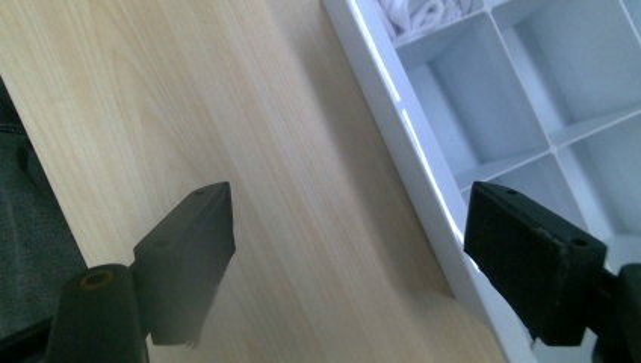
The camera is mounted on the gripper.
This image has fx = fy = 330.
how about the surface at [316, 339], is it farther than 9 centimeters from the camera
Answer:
Yes.
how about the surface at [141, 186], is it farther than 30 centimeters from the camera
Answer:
No.
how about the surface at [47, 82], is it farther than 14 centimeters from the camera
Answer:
Yes.
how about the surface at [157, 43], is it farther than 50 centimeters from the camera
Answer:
No.
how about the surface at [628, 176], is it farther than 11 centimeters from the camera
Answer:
Yes.
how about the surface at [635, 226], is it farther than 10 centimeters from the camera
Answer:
Yes.
